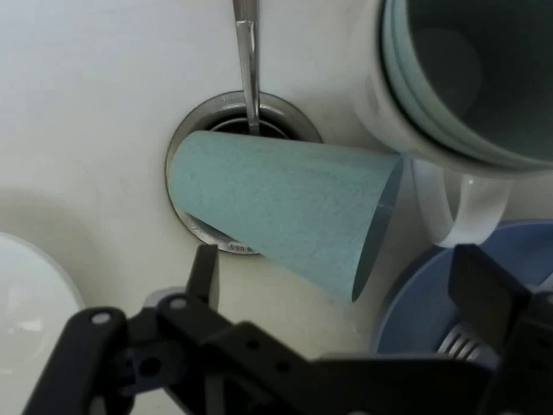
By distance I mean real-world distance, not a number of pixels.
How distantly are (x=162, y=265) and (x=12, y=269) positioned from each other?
3.80 inches

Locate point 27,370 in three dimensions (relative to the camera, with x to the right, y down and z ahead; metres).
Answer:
(-0.168, 0.110, 0.283)

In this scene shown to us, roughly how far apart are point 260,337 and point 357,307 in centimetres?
22.8

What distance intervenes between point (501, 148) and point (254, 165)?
0.480 feet

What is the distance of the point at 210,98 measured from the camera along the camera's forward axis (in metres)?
0.29

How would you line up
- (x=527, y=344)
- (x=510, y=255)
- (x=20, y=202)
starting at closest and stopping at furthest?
(x=527, y=344)
(x=510, y=255)
(x=20, y=202)

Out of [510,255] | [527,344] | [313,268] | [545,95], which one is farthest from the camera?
[510,255]

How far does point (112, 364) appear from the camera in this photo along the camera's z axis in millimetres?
96

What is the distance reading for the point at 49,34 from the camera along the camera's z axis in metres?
0.28

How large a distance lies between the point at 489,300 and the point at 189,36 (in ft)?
0.77

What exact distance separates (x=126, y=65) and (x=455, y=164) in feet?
0.74

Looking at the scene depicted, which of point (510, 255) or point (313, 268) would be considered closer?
point (313, 268)

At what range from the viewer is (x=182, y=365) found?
115mm

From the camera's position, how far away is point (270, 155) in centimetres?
24.2

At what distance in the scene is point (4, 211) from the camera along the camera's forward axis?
0.964 ft

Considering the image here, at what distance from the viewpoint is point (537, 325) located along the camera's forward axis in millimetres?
101

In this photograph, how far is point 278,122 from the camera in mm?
292

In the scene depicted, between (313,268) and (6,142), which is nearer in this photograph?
(313,268)

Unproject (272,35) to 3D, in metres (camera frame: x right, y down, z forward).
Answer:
(-0.003, -0.112, 0.282)

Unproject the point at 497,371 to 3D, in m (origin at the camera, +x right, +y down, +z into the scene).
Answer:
(0.041, 0.031, 0.083)

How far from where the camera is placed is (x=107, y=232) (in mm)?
300

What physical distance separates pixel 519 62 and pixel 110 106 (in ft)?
0.78

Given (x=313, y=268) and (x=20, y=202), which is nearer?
(x=313, y=268)
